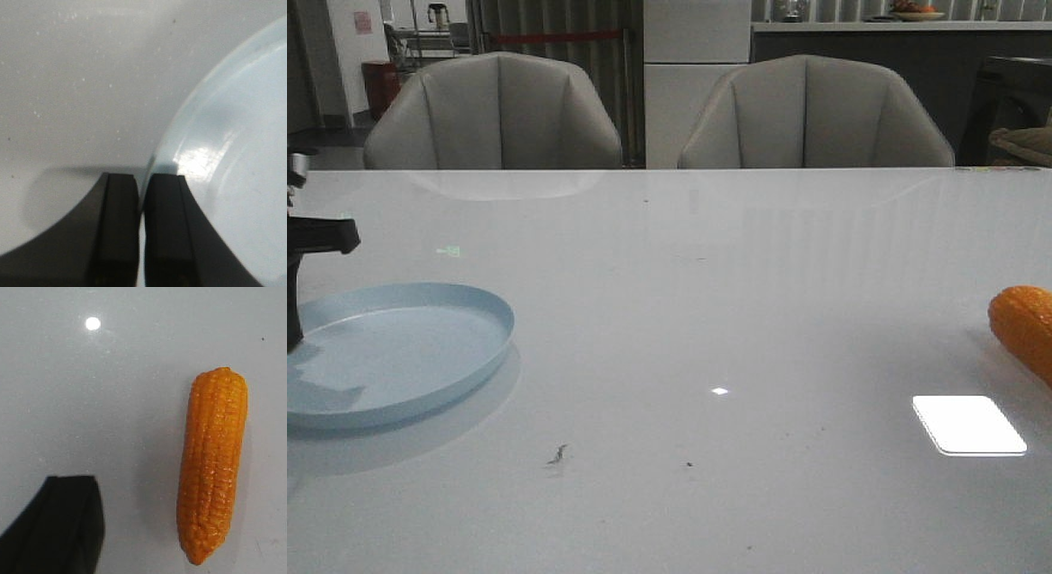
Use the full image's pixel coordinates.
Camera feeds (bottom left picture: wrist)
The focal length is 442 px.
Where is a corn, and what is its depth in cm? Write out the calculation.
Location: (215, 463)
Edges: (195, 564), (224, 367)
Size in the image = √((224 - 195)² + (564 - 367)²) = 199 px
True size ≈ 13.7 cm
Depth = focal length · true size / size in the image = 442 · 13.7 / 199 = 30.4 cm
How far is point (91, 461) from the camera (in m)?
0.33
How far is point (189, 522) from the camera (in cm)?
28.8
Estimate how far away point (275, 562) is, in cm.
31.4
